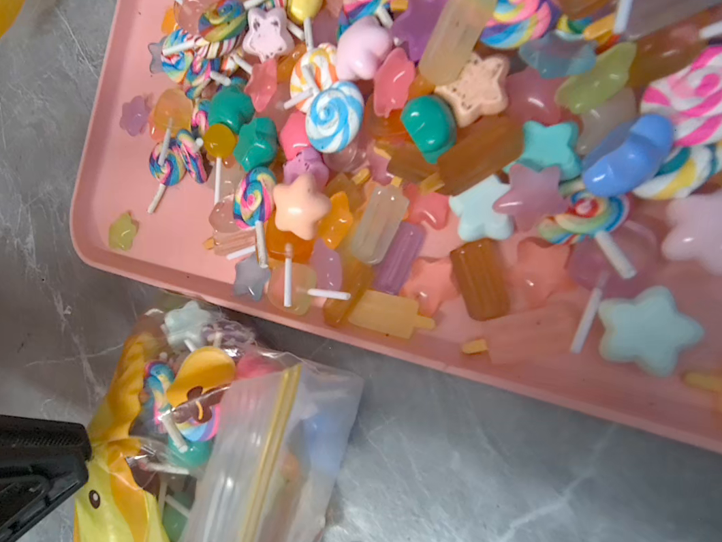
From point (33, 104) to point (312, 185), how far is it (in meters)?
0.28

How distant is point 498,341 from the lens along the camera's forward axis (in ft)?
0.56

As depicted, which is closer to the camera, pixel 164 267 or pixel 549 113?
pixel 549 113

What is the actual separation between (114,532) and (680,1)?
260 mm

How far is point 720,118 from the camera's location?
0.479ft

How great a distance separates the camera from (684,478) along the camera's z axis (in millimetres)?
152

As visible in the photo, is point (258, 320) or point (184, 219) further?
point (184, 219)

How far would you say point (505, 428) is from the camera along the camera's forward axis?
171mm

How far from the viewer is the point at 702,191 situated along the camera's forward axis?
0.16 metres

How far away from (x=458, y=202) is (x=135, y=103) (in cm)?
19.9

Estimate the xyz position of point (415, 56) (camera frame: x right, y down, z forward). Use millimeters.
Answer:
(18, -71, 177)

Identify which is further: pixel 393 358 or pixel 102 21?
pixel 102 21

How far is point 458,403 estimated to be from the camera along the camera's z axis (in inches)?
7.01

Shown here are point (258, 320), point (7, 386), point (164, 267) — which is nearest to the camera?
point (258, 320)

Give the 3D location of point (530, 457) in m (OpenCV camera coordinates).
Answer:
(0.057, 0.061, 0.167)

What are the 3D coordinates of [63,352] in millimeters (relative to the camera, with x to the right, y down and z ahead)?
(-193, 49, 266)

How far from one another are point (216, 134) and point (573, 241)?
15.0 centimetres

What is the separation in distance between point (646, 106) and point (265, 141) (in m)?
0.14

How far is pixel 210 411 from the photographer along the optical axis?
165 millimetres

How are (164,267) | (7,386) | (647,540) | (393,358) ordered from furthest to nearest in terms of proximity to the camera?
(7,386)
(164,267)
(393,358)
(647,540)

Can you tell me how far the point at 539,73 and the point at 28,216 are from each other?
331 millimetres

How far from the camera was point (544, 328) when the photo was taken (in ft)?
0.55

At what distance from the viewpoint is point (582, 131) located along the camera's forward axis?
167mm
